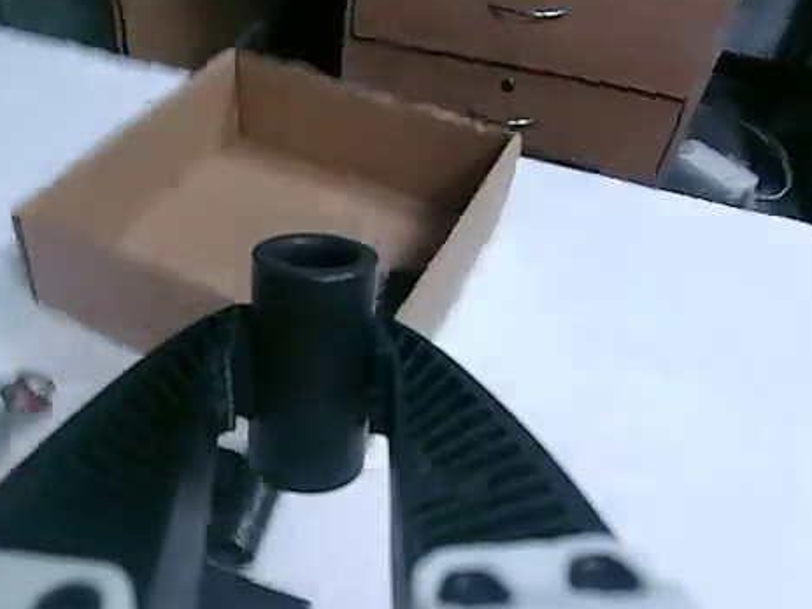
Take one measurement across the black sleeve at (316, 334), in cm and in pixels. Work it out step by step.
Real size ≈ 4.2 cm
Edge pixels: (315, 492), (318, 234)
Size in the image = sqrt((318 - 315)^2 + (492 - 234)^2) = 258 px
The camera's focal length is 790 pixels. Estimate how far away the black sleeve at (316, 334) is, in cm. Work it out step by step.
Distance = focal length * real size / size in the image = 790 * 4.2 / 258 = 12.9 cm
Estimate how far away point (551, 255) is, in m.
0.377
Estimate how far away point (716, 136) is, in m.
1.844
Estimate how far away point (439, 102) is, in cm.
131.7
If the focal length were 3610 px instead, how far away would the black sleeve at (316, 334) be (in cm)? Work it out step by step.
Distance = focal length * real size / size in the image = 3610 * 4.2 / 258 = 58.8 cm
